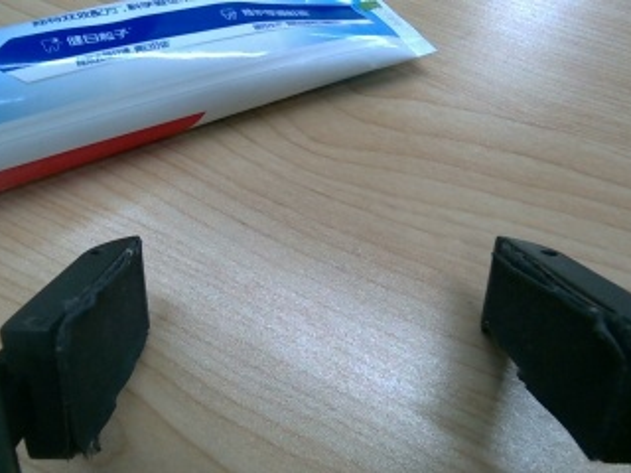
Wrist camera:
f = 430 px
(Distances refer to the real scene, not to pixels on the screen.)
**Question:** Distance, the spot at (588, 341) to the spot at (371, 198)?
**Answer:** 6.7 cm

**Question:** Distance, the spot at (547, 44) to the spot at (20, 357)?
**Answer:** 18.1 cm

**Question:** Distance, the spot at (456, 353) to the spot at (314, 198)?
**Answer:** 5.4 cm

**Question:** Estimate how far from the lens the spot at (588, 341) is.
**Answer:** 6.6 cm

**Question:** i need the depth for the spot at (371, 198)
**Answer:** 12.3 cm

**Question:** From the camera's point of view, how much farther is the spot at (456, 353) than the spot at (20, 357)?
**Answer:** 4.8 cm

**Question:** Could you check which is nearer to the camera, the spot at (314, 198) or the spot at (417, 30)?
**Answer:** the spot at (314, 198)

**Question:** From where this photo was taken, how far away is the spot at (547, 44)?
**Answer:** 15.9 cm

